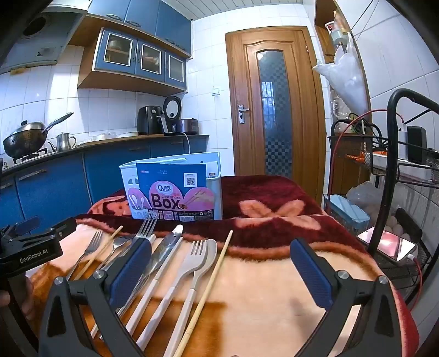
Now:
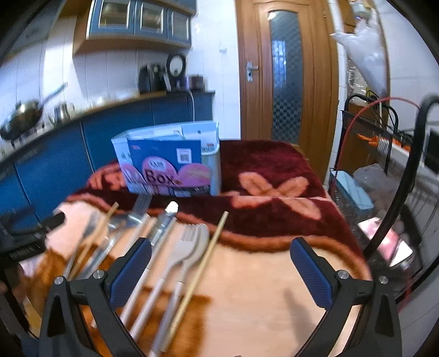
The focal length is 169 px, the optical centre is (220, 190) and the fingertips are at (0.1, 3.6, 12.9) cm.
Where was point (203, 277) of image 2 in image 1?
[215, 286]
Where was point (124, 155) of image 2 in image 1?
[131, 180]
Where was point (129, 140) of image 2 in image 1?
[139, 163]
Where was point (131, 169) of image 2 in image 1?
[137, 194]
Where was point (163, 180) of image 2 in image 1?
[169, 204]
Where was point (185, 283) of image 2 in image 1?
[197, 291]
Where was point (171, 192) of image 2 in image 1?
[176, 217]
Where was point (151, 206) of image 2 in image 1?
[157, 229]
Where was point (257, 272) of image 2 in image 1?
[269, 276]
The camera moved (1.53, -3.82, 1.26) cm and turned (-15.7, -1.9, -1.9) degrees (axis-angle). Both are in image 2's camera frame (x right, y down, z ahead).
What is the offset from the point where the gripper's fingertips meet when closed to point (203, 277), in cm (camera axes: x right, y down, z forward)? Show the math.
In image 1: (215, 286)
Lens distortion: significant, but it mostly cancels in the depth
Without the rotation = (215, 286) rotated by (15.7, 1.9, 1.9) degrees = (219, 232)
Disparity in y = 232 - 277 = -45 px
Pixels from centre = 232 - 190 = 42 px
Depth = (focal length * move down - pixels from centre * move ahead) / disparity = (169 * (-3.82) - 42 * 1.26) / (-45) = (-645.58 - 52.92) / (-45) = -698.5 / (-45) = 15.5 cm
Right of the camera ≈ -1.7 cm
Down from the camera ≈ 8.8 cm
From the fingertips = (right, down, depth) - fingertips = (-1.7, 8.8, 15.5) - (0.1, 3.6, 12.9) = (-1.8, 5.2, 2.6) cm
Is that point where the fingertips would close? no
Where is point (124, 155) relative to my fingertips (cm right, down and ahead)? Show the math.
In image 1: (131, 180)
Lens distortion: too large to triangulate
Depth by eye ≈ 25.8 cm
Right of the camera ≈ -16.8 cm
Down from the camera ≈ -6.3 cm
From the fingertips = (right, down, depth) - fingertips = (-16.8, -6.3, 25.8) - (0.1, 3.6, 12.9) = (-16.9, -9.9, 12.9) cm
Is that point where the fingertips would close? no
